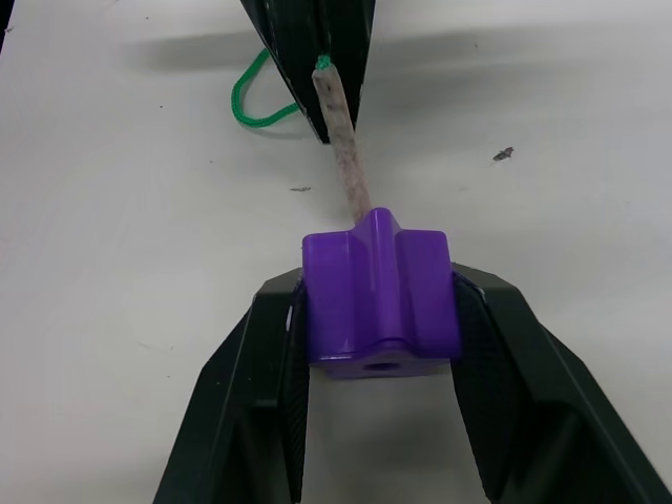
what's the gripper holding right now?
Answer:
it's holding a purple block with a ridge down the middle.
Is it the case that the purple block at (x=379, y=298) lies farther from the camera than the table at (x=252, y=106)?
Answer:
No
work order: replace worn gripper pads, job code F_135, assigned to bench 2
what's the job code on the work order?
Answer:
the job code is F_135.
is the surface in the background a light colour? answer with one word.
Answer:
yes
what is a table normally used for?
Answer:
a table is normally used for putting things on or working at.
